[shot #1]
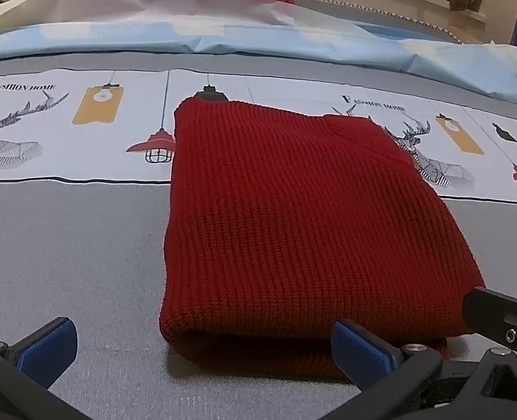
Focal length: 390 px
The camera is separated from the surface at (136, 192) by 39 cm.
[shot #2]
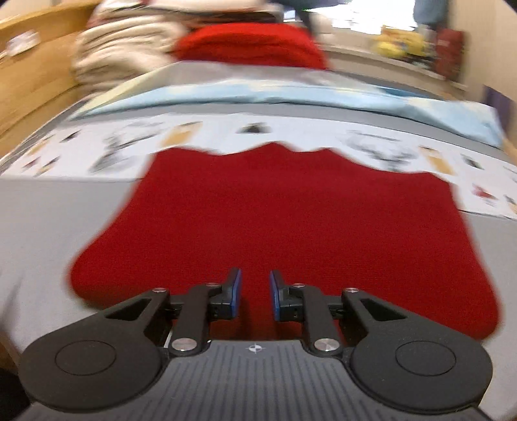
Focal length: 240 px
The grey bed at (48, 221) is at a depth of 33 cm.
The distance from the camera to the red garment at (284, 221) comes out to 29 cm.
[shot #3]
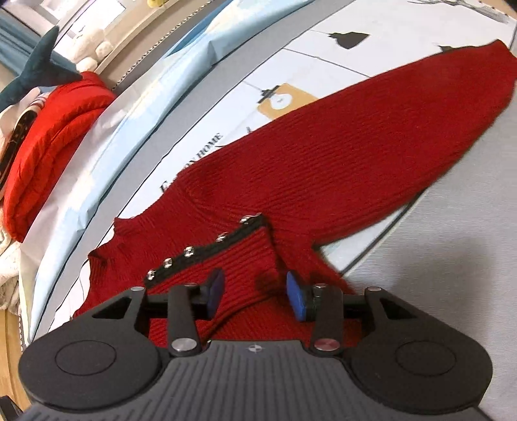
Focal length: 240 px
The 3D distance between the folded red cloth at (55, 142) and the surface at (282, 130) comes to 59 cm.
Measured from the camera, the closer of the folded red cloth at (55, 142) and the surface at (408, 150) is the surface at (408, 150).
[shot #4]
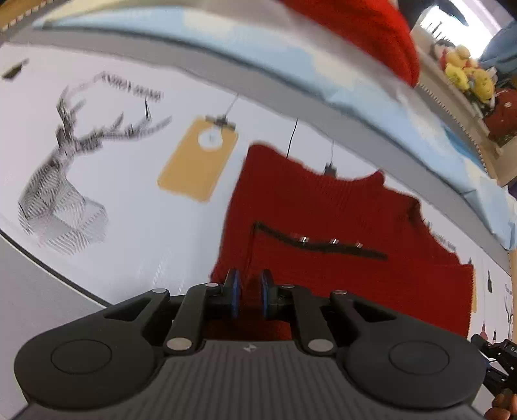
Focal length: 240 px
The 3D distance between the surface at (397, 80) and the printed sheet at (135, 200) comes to 63 cm.
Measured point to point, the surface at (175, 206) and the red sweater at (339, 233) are 18 cm apart.
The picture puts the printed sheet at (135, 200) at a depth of 22 cm.
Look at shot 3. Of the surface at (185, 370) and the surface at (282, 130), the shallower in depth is the surface at (185, 370).
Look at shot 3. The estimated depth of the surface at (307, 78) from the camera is 28 cm.
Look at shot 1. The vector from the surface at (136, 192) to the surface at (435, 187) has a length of 38 cm.
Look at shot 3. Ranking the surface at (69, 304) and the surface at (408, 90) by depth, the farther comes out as the surface at (69, 304).
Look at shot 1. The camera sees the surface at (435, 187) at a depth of 49 cm.
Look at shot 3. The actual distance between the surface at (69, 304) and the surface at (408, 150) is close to 68 cm.
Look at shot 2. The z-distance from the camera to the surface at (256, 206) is 31 cm.
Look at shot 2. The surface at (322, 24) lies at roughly 99 cm from the camera.
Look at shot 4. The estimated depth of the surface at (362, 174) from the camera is 35 cm.
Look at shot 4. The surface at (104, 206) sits 20 cm from the camera.
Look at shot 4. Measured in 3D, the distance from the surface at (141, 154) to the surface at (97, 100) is 12 cm.
